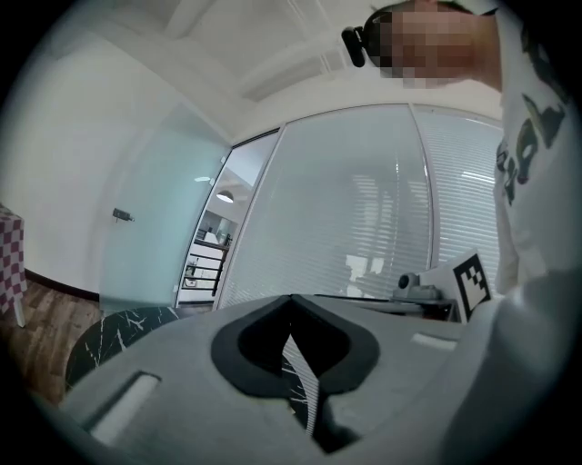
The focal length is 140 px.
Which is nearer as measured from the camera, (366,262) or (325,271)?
(366,262)

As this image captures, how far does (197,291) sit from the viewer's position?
1.714m

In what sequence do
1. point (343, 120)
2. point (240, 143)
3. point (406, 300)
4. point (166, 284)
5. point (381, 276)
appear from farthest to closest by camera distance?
point (240, 143) > point (166, 284) > point (343, 120) > point (381, 276) > point (406, 300)

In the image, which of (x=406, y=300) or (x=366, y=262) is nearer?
(x=406, y=300)

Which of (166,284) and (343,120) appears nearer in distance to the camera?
(343,120)

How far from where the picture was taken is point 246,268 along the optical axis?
81.5cm

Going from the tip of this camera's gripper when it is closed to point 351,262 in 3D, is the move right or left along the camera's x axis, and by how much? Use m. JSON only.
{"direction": "right", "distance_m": 0.249}

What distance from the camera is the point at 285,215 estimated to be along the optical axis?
783 millimetres

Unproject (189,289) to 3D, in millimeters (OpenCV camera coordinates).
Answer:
(-1402, 830, 1575)

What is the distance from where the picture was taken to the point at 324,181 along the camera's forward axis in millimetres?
718

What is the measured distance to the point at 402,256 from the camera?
441 millimetres

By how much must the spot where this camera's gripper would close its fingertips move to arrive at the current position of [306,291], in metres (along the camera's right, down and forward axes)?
(0.066, 0.230, 0.489)

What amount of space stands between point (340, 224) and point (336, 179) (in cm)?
25.8

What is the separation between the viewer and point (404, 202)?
0.483 m

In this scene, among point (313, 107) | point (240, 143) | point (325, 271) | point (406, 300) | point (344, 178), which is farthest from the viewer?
point (240, 143)

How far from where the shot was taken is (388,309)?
0.324ft

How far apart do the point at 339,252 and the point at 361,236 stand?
0.386ft

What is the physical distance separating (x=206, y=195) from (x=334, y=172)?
4.792 feet

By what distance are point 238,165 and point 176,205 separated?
104.2 centimetres

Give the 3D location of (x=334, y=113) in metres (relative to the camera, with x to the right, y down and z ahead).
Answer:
(0.340, -0.898, 0.842)

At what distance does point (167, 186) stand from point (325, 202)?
1485mm

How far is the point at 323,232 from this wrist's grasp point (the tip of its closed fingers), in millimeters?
553

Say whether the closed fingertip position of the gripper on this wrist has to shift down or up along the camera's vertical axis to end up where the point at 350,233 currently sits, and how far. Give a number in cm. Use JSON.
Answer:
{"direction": "up", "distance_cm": 3.7}

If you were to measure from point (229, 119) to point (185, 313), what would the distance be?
2136 mm

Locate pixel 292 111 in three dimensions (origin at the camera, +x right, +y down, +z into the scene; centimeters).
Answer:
(2.3, -119.3, 111.8)

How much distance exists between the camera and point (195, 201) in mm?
1361

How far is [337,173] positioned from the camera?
68.6cm
